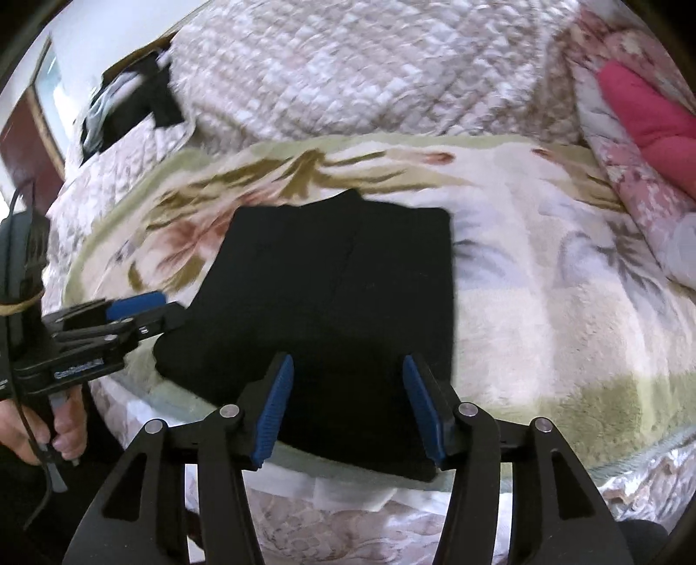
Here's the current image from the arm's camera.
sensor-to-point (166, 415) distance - 16cm
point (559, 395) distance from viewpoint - 12cm
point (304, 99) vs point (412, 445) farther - Point (304, 99)
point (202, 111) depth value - 46cm
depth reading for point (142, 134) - 41cm
